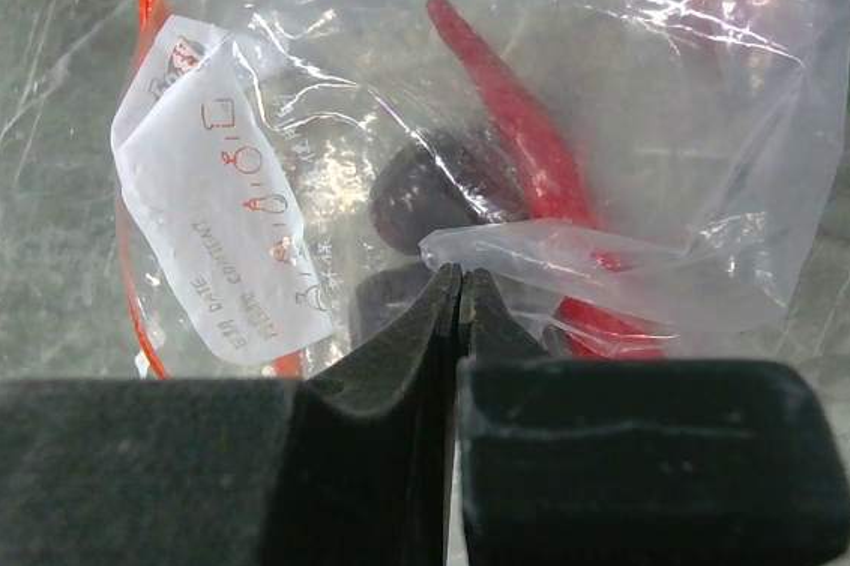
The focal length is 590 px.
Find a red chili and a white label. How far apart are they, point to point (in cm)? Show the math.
Red chili: pixel (547, 170), depth ≈ 20.4 cm
White label: pixel (210, 200), depth ≈ 18.6 cm
Gap in the image plane ≈ 10.9 cm
Depth gap = 20.4 - 18.6 = 1.8 cm
Distance = sqrt(gap in the image plane^2 + depth gap^2) = sqrt(10.9^2 + 1.8^2) = 11.0 cm
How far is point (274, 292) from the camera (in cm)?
19.3
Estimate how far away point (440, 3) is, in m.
0.238
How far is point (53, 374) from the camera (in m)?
0.336
